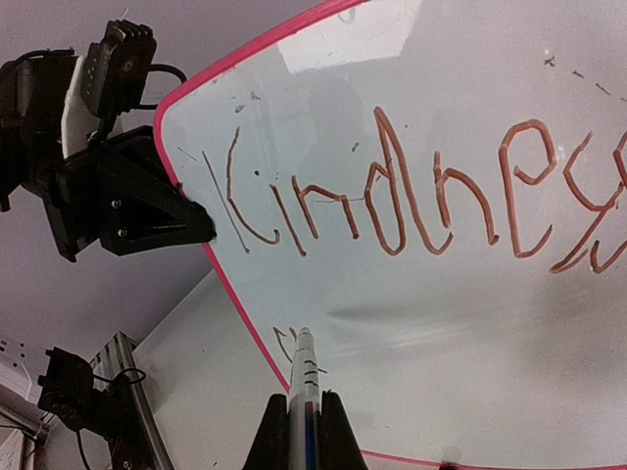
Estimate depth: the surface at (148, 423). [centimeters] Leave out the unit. 39.6
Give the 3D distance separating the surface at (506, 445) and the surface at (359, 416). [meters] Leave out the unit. 0.107
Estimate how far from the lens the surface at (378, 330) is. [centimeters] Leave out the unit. 16.7
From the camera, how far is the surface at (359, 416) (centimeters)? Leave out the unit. 21.7
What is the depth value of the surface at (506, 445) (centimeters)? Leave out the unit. 16.5
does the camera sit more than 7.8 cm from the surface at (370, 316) Yes
